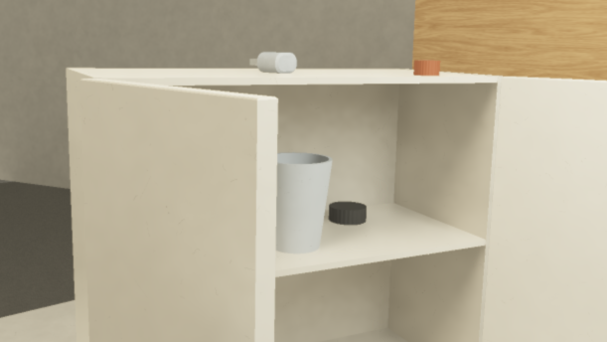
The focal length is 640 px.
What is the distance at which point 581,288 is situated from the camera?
2.029ft

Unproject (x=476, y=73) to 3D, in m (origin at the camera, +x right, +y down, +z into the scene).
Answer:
(0.326, -0.185, 1.205)

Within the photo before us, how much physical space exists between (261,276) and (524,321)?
0.411 meters

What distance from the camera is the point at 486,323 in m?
0.677

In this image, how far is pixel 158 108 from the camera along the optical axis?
0.382 metres

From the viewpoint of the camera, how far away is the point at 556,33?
1.076m

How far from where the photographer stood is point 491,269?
66.5 centimetres

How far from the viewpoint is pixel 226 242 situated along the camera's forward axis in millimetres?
351

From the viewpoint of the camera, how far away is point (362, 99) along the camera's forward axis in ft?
2.486

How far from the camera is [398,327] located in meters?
0.816

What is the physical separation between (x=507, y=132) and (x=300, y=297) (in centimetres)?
31.1

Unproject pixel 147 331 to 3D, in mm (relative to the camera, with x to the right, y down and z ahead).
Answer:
(-103, 106, 423)

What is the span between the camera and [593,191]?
1.965 feet

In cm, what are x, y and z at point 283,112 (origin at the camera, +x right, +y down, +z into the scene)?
(-2.2, -6.5, 71.5)
